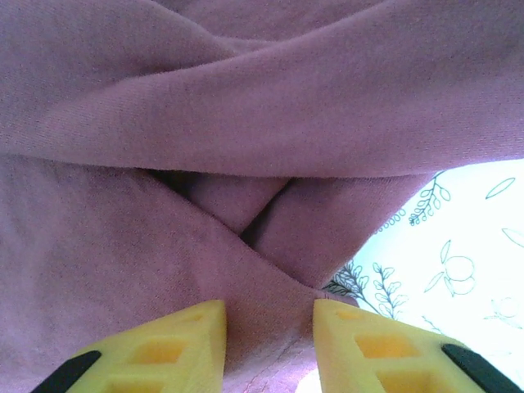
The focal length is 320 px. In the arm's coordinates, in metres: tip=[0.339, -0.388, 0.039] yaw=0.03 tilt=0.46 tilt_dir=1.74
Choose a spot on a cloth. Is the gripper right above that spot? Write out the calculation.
Cloth: at (303, 116)
Where the gripper would land: (270, 313)
Gap right in the picture ≈ 0.010 m
Gap up in the picture ≈ 0.054 m
Picture right, in the arm's axes = (cos(yaw), sin(yaw)) = (cos(0.03), sin(0.03)) = (1.000, 0.030)
Picture up, in the arm's axes = (-sin(yaw), cos(yaw)) = (-0.030, 1.000)
Move = gap right × picture right + gap up × picture up = 0.010 × (1.000, 0.030) + 0.054 × (-0.030, 1.000) = (0.008, 0.054) m
Target = tip + move = (0.339, -0.388) + (0.008, 0.054) = (0.347, -0.334) m
Distance to move = √(0.008² + 0.054²) = 0.055 m
Lined up (within 0.02 m)? 0.055 ≥ 0.02, so no
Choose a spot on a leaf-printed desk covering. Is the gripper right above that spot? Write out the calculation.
Leaf-printed desk covering: at (440, 269)
Where the gripper would land: (270, 313)
Gap right in the picture ≈ 0.056 m
Gap up in the picture ≈ 0.008 m
Picture right, in the arm's axes = (cos(yaw), sin(yaw)) = (cos(0.03), sin(0.03)) = (1.000, 0.030)
Picture up, in the arm's axes = (-sin(yaw), cos(yaw)) = (-0.030, 1.000)
Move = gap right × picture right + gap up × picture up = 0.056 × (1.000, 0.030) + 0.008 × (-0.030, 1.000) = (0.056, 0.010) m
Target = tip + move = (0.339, -0.388) + (0.056, 0.010) = (0.395, -0.378) m
Distance to move = √(0.056² + 0.010²) = 0.057 m
Lined up (within 0.02 m)? 0.057 ≥ 0.02, so no
